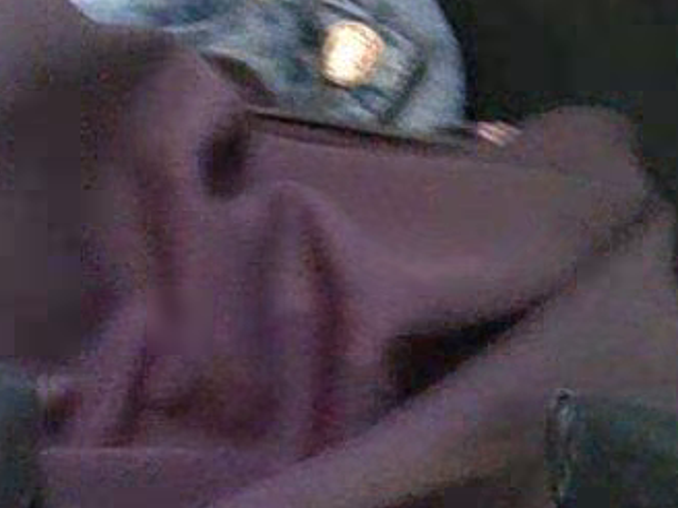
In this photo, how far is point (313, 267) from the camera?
13.4 cm

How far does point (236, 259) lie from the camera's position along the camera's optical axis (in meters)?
0.135

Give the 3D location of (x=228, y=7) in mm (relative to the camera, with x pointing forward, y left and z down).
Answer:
(276, 37, -79)

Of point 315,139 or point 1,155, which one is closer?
point 1,155

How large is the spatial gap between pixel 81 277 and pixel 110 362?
0.015m

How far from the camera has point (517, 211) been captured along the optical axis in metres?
0.147

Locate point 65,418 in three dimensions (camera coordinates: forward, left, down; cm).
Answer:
(11.4, 3.9, 2.3)

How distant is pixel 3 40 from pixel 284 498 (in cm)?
7.7

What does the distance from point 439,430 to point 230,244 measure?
0.044 m

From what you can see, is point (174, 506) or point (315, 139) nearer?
point (174, 506)

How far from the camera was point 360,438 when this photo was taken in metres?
0.117

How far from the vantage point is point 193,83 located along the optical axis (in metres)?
0.142

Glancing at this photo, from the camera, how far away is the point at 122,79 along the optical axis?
0.443ft

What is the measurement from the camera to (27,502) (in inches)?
3.33

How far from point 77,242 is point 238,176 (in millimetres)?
31

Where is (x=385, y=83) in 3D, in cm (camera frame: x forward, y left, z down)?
(29.0, -1.4, -5.6)

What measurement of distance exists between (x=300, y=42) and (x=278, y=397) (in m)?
0.182

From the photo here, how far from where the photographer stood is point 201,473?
0.113 m

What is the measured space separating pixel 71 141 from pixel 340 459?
2.51 inches

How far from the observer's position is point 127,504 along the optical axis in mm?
105
